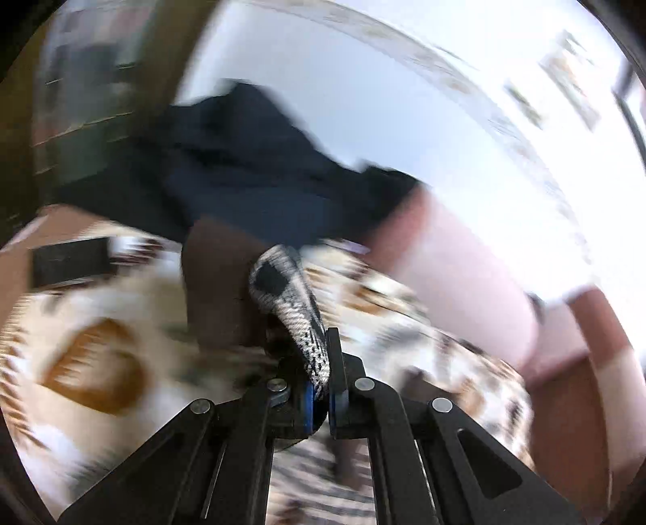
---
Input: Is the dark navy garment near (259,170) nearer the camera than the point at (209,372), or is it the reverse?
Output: It's the point at (209,372).
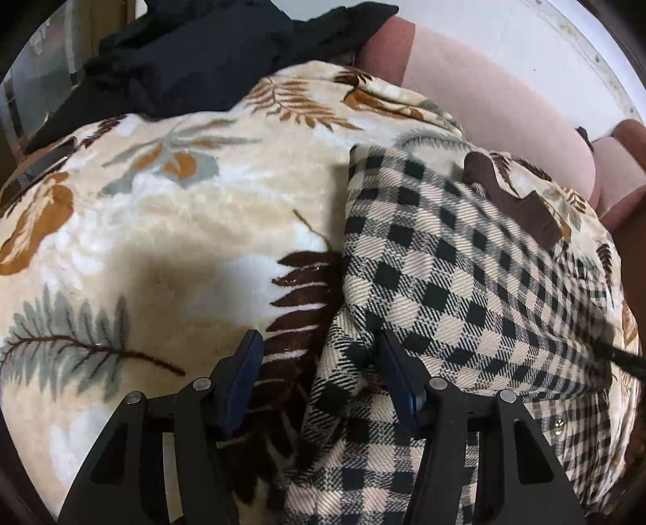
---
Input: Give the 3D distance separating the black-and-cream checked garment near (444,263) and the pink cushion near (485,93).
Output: The distance is about 49.7 cm.
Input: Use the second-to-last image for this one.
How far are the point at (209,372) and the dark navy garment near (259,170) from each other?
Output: Approximately 29.7 cm.
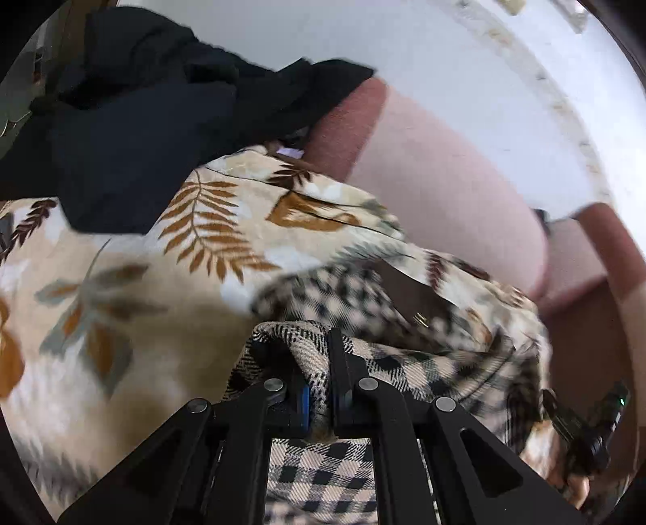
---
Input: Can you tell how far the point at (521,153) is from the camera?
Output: Estimated at 52.6 cm.
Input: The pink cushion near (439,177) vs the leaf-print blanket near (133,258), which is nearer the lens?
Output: the leaf-print blanket
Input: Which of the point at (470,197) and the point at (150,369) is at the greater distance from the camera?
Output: Looks like the point at (470,197).
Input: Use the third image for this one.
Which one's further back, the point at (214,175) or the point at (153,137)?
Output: the point at (214,175)
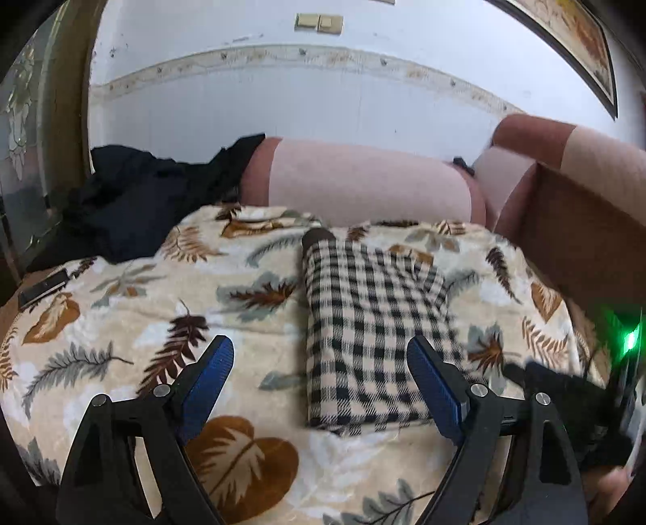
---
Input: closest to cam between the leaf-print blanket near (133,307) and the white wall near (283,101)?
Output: the leaf-print blanket
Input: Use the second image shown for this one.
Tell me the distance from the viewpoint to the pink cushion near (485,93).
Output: Its depth is about 33.1 cm.
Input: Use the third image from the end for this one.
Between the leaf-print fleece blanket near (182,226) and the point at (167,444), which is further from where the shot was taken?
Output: The leaf-print fleece blanket near (182,226) is the farther one.
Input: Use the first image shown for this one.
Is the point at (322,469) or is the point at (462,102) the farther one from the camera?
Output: The point at (462,102), by depth.
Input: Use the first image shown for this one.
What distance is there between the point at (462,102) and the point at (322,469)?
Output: Roughly 93.5 cm.
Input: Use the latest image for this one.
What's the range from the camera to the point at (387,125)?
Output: About 81.5 cm from the camera.
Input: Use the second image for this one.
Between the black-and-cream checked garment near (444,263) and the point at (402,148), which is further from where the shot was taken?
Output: It's the point at (402,148).
